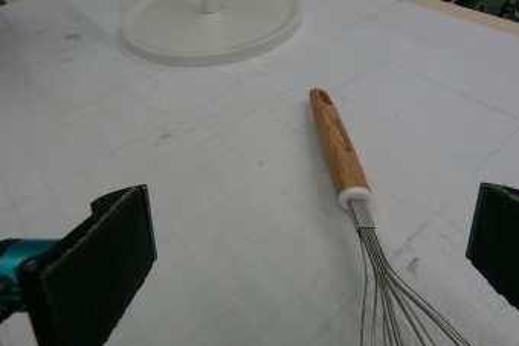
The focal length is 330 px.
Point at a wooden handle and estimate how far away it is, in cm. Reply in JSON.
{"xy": [347, 174], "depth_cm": 19.6}
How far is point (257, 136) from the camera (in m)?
0.250
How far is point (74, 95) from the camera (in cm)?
30.8
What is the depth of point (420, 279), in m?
0.175
